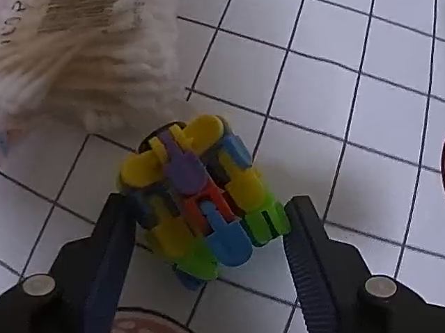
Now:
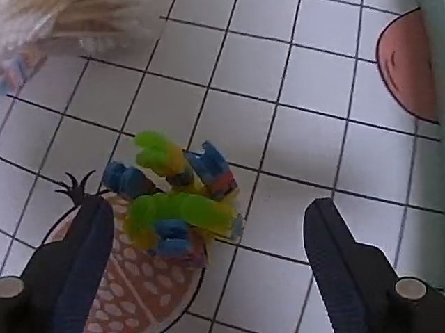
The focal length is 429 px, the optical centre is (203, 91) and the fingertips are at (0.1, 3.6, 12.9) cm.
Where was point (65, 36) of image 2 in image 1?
[61, 105]
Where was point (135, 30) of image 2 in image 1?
[151, 110]
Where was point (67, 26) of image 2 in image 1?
[64, 93]
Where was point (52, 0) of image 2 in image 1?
[46, 60]
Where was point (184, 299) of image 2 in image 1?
out of view
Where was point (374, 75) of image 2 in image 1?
[437, 189]
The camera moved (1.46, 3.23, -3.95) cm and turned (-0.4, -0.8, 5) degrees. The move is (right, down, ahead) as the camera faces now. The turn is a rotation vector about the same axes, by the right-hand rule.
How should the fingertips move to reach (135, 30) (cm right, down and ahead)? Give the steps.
Match in image 1: (151, 110)
Lens distortion: small
With the camera's turn undone = (151, 110) rotated by (0.4, 0.8, -5) degrees = (159, 111)
Shift in y = 111 - 30 = 81 px
Pixels from centre = 111 - 91 = 20 px
Depth = (focal length * move down - pixels from centre * move ahead) / shift = (429 * 3.23 - 20 * (-3.95)) / 81 = (1385.67 - (-79)) / 81 = 1464.67 / 81 = 18.1 cm
Right of the camera = (x - centre x) * depth / focal length = (135 - 203) * 18.1 / 429 = -2.9 cm
Down from the camera = (y - centre y) * depth / focal length = (30 - 91) * 18.1 / 429 = -2.6 cm
From the fingertips = (right, down, depth) - fingertips = (-2.9, -2.6, 18.1) - (0.1, 3.6, 12.9) = (-3.0, -6.2, 5.2) cm
Is that point where the fingertips would close? no
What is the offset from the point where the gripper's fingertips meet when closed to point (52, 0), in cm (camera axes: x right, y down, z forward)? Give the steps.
Match in image 1: (46, 60)
Lens distortion: too large to triangulate
Depth by eye: about 17.1 cm
Right of the camera: about -6.4 cm
Down from the camera: about -3.9 cm
From the fingertips = (right, down, depth) - fingertips = (-6.4, -3.9, 17.1) - (0.1, 3.6, 12.9) = (-6.5, -7.5, 4.2) cm
Is that point where the fingertips would close? no
